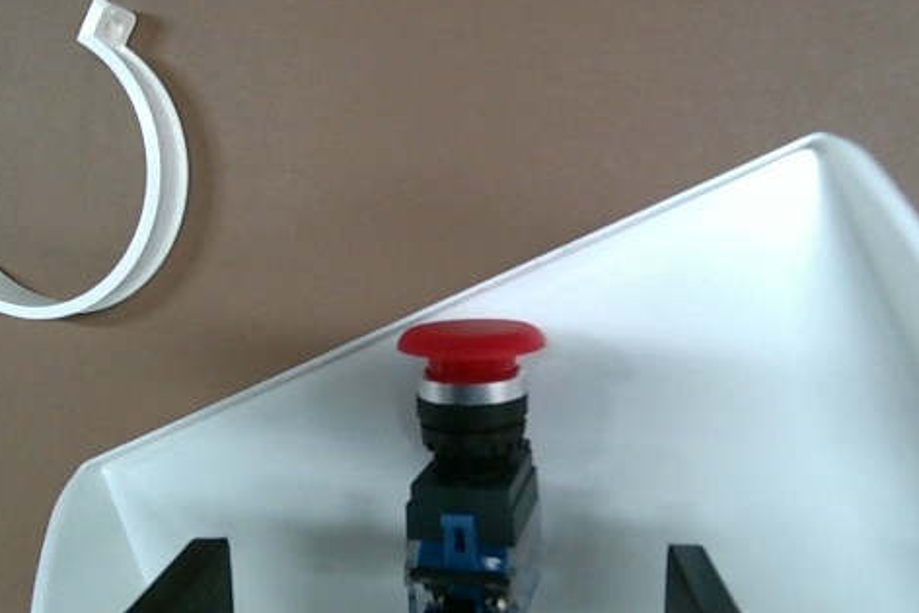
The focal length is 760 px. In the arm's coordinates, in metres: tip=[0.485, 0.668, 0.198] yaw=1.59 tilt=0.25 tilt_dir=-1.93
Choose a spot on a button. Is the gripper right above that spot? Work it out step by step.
Button: at (468, 464)
Going straight down, the gripper lands at: (491, 517)
Gap right in the picture ≈ -0.009 m
Gap up in the picture ≈ 0.011 m
Picture right, in the arm's axes = (cos(yaw), sin(yaw)) = (cos(1.59), sin(1.59)) = (-0.019, 1.000)
Picture up, in the arm's axes = (-sin(yaw), cos(yaw)) = (-1.000, -0.019)
Move = gap right × picture right + gap up × picture up = -0.009 × (-0.019, 1.000) + 0.011 × (-1.000, -0.019) = (-0.011, -0.009) m
New position = tip + move = (0.485, 0.668) + (-0.011, -0.009) = (0.474, 0.659) m
Distance to move = √((-0.011)² + (-0.009)²) = 0.014 m
Lined up (within 0.02 m)? 0.014 < 0.02, so yes
